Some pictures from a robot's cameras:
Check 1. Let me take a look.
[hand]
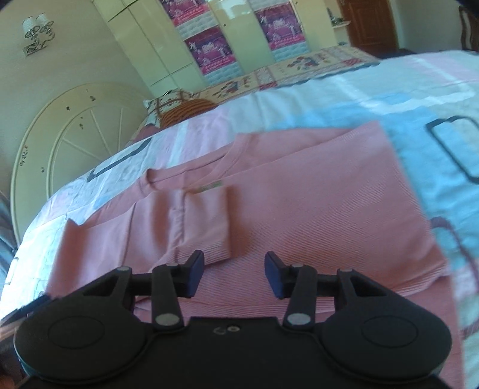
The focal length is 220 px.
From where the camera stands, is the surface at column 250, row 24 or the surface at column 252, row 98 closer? the surface at column 252, row 98
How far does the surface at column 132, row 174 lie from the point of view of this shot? approximately 420 millimeters
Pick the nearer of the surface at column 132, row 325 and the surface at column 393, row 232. the surface at column 132, row 325
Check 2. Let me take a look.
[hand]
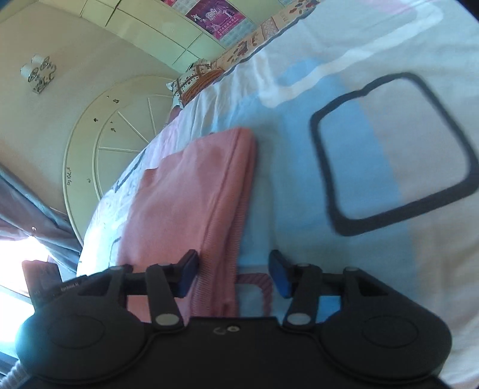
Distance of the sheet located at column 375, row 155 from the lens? approximately 121 millimeters
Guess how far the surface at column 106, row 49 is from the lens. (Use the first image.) approximately 1495 millimeters
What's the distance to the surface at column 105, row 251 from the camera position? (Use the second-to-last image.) approximately 260 millimeters
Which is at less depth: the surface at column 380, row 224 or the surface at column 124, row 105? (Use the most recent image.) the surface at column 380, row 224
